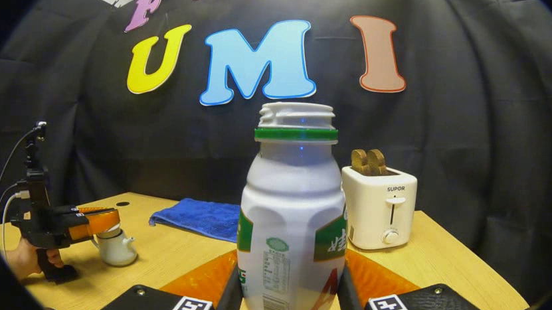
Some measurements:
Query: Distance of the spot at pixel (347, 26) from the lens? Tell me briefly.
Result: The spot at pixel (347, 26) has a depth from the camera of 54 cm.
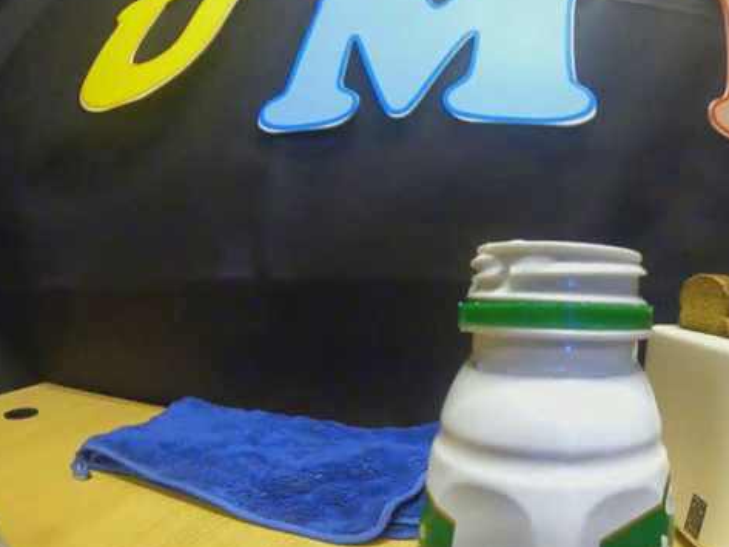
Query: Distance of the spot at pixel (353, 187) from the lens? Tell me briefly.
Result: The spot at pixel (353, 187) has a depth from the camera of 51 cm.
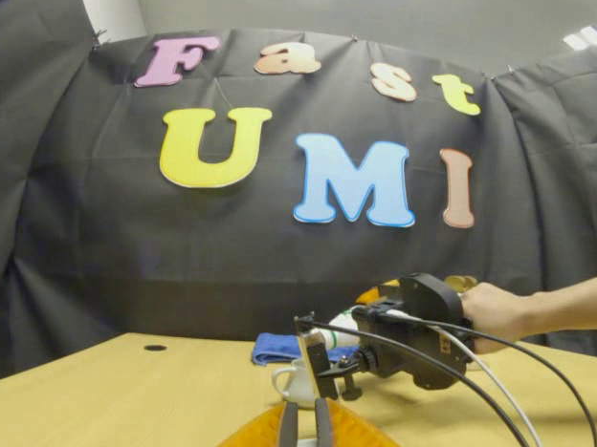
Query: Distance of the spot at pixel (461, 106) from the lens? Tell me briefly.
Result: The spot at pixel (461, 106) has a depth from the camera of 107 cm.
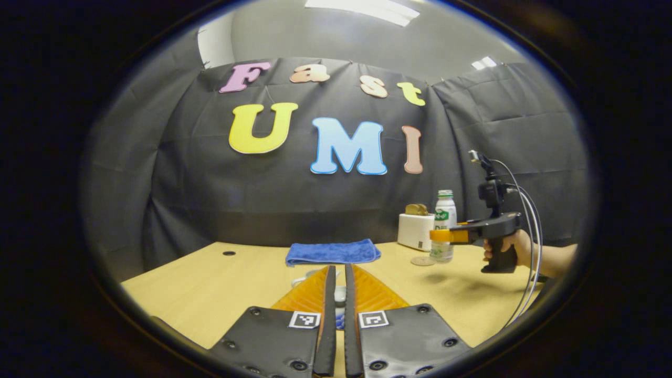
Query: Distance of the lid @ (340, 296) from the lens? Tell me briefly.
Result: The lid @ (340, 296) has a depth from the camera of 9 cm.
